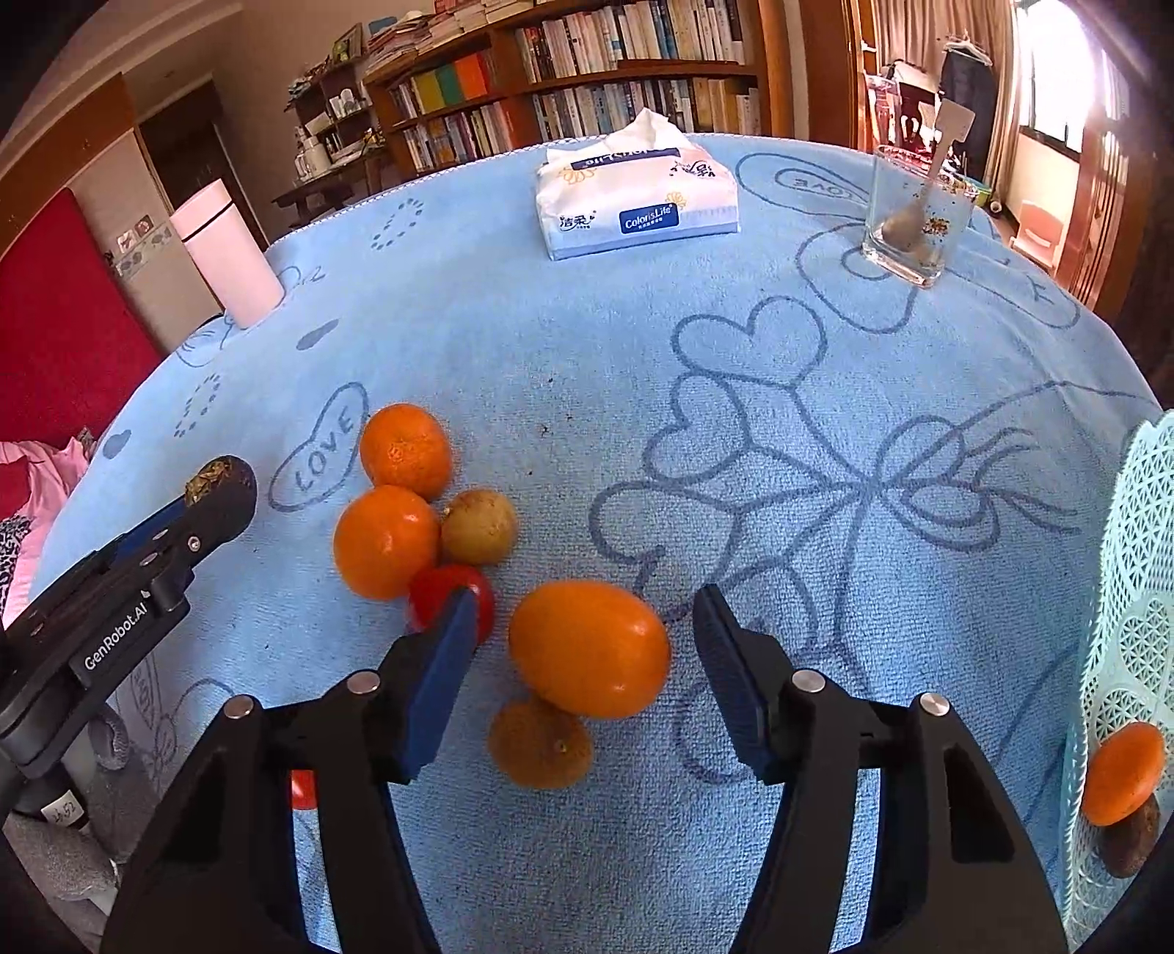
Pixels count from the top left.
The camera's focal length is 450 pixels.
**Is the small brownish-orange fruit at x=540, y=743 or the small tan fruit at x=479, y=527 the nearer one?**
the small brownish-orange fruit

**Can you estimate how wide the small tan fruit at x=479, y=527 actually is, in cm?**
Around 2.5 centimetres, I'd say.

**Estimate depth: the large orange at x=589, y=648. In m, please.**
The camera is 0.100 metres from the large orange at x=589, y=648.

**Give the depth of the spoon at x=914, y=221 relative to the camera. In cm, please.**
Around 17.7 centimetres.

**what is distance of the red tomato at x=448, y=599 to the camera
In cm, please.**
Its depth is about 10.4 centimetres.

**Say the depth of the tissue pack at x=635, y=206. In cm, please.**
23.1 centimetres from the camera.

